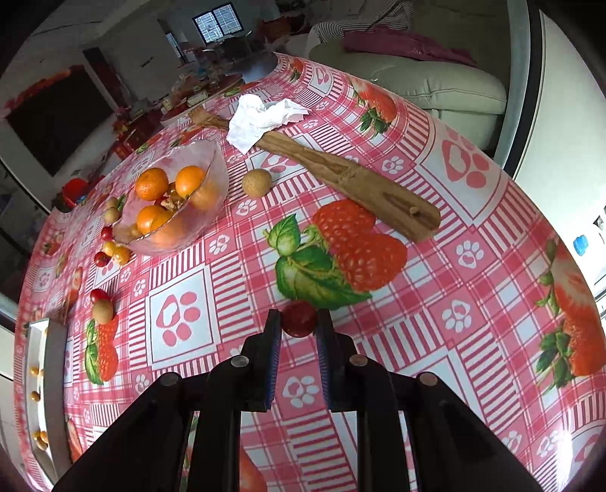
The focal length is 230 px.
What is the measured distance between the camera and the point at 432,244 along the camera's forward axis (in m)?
0.134

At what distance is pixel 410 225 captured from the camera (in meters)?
0.136

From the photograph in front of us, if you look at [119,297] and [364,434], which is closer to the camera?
[364,434]

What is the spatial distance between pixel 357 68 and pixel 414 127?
2.281ft

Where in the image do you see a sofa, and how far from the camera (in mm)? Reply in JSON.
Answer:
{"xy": [416, 78], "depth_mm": 417}

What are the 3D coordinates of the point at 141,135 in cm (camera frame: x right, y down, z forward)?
(-221.3, -157.6, 238.6)

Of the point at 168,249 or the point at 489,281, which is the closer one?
the point at 489,281

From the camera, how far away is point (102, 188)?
0.410m

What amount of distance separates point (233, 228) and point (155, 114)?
13.009 ft

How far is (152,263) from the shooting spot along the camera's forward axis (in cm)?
19.5

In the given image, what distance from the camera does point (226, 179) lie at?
0.599 ft

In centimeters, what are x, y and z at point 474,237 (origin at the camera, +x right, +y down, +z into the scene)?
(11.1, -0.7, 12.1)

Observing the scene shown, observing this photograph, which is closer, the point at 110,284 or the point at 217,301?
the point at 217,301

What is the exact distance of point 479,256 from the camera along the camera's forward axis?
0.380 feet

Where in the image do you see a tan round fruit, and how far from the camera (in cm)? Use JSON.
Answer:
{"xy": [256, 182], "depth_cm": 18.4}

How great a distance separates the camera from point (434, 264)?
0.419 feet

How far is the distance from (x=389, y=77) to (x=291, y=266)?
2.117 ft

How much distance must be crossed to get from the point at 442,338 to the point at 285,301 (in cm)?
9.6

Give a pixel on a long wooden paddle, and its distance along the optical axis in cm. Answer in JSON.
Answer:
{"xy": [340, 177], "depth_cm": 17.4}

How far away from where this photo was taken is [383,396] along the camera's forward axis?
0.184 ft
